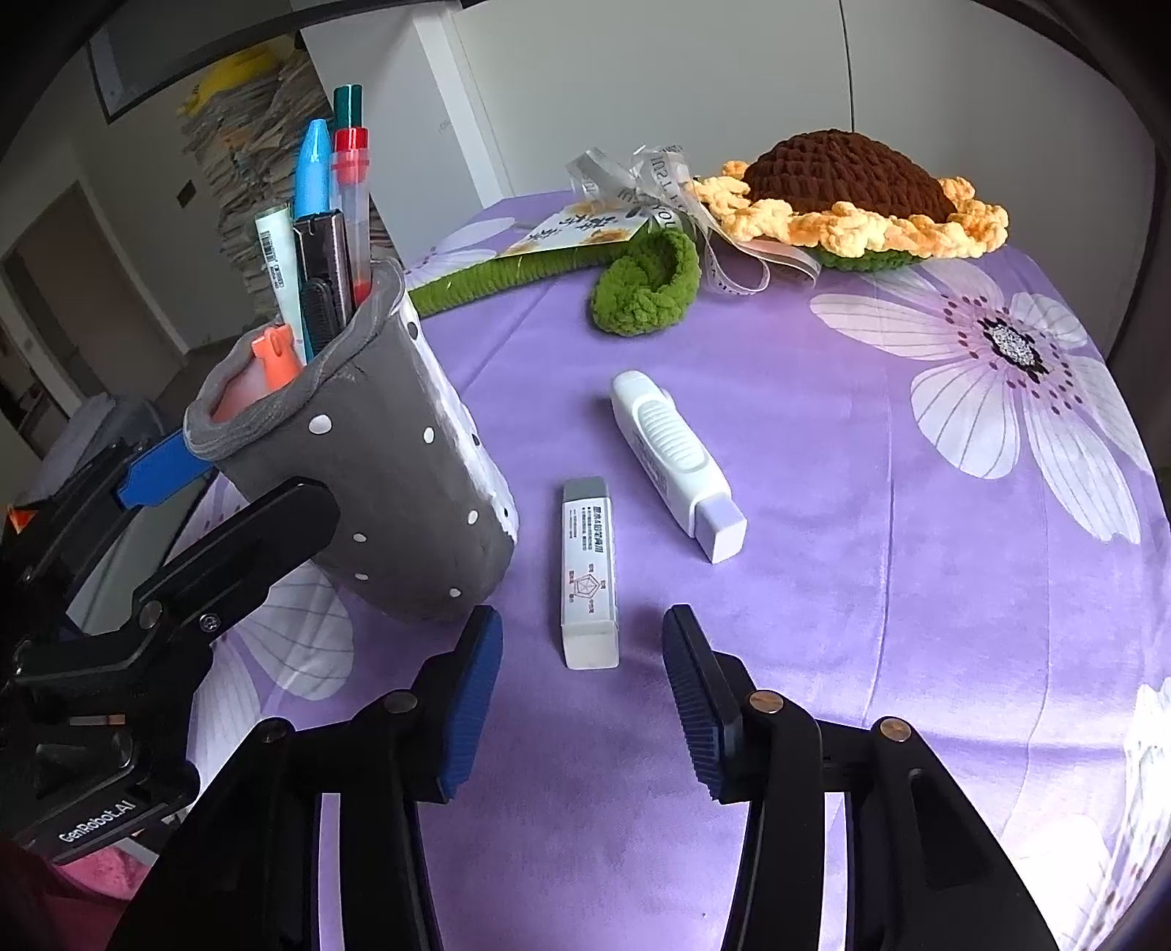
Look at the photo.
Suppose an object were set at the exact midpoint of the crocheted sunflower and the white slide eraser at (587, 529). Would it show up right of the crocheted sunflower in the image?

no

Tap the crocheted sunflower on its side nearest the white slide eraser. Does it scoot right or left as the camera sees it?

right

